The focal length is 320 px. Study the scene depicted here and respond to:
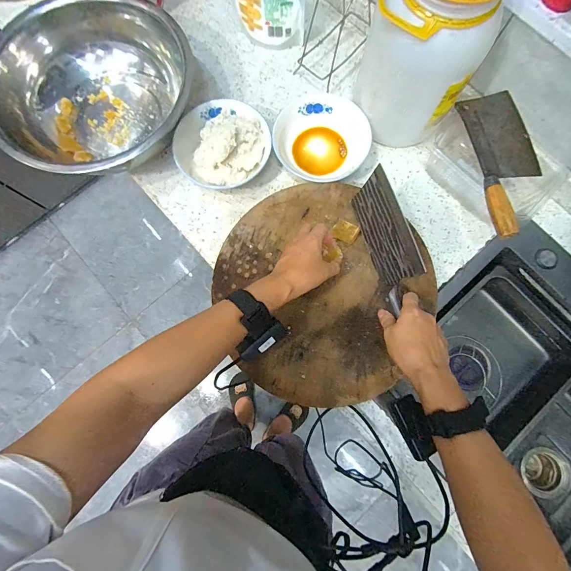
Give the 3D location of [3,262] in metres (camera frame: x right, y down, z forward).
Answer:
(-1.209, -0.097, 1.396)

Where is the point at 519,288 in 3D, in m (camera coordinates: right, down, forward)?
(0.464, 0.006, 0.613)

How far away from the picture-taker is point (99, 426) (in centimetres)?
27.3

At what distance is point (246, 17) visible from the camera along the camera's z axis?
644 millimetres

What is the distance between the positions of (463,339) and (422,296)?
0.21 meters

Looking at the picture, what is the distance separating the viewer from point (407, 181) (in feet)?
2.00

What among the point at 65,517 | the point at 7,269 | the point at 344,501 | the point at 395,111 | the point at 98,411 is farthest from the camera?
the point at 7,269

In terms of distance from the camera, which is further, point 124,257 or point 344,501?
point 124,257

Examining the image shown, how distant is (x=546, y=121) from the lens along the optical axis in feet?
1.75

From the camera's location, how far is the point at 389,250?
1.457 ft

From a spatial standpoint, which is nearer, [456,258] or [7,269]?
[456,258]

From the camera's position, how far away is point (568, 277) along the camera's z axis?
55.8 cm

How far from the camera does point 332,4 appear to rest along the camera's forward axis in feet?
2.18

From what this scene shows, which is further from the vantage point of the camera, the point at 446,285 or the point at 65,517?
the point at 446,285

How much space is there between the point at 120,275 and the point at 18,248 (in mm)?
469

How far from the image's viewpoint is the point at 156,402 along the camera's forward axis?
1.031 ft

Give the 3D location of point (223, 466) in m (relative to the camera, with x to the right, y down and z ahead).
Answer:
(-0.082, 0.243, 0.422)

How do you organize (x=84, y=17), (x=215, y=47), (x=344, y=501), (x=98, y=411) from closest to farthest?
(x=98, y=411)
(x=84, y=17)
(x=215, y=47)
(x=344, y=501)

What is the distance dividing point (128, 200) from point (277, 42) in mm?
1097

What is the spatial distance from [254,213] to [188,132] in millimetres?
212

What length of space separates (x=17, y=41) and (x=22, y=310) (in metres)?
1.12

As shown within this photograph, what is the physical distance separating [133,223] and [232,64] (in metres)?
1.00

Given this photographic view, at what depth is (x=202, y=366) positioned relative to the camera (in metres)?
0.35
